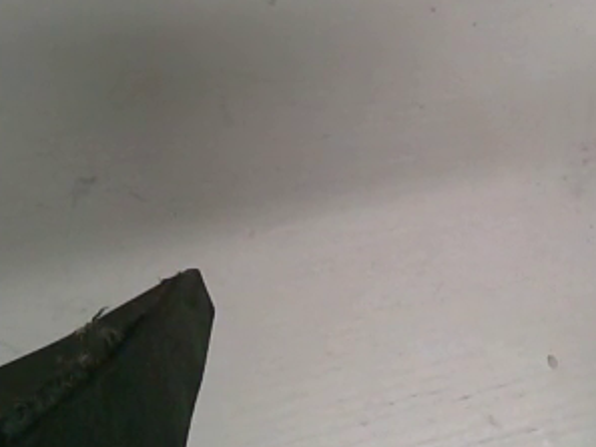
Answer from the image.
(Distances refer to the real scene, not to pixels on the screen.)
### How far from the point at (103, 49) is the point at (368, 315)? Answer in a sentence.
It's about 12.1 centimetres.

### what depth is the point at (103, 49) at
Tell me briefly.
Maybe 25.0 centimetres.

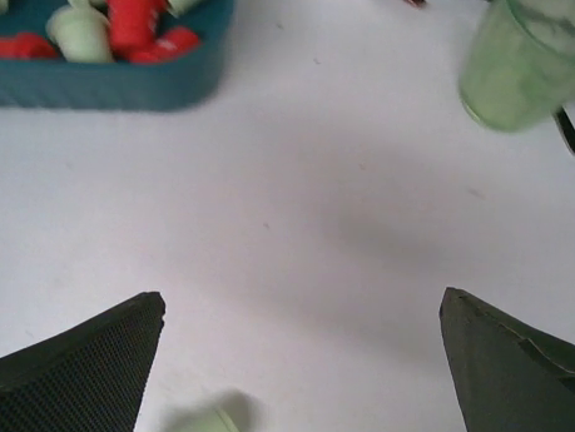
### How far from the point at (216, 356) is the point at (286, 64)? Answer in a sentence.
It's about 19.7 centimetres.

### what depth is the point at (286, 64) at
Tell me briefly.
Maybe 33.9 centimetres.

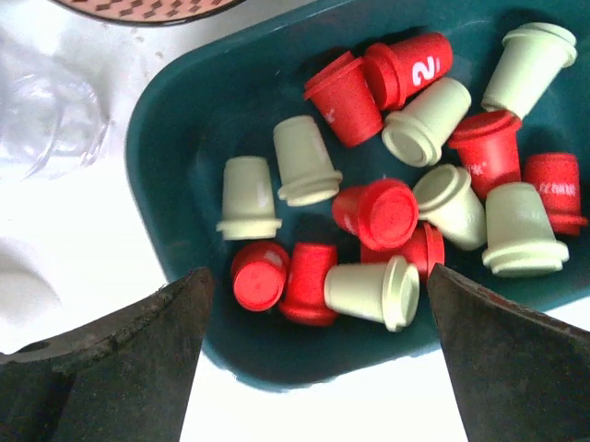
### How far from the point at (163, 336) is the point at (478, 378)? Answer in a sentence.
It's about 8.8 centimetres.

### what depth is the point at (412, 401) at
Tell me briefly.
Maybe 23.9 centimetres.

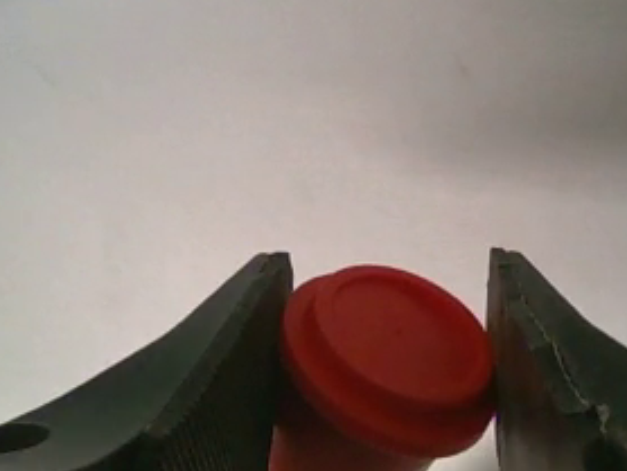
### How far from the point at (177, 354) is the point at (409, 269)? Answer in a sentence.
It's about 14.7 centimetres.

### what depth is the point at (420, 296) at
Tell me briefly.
Maybe 13.5 centimetres.

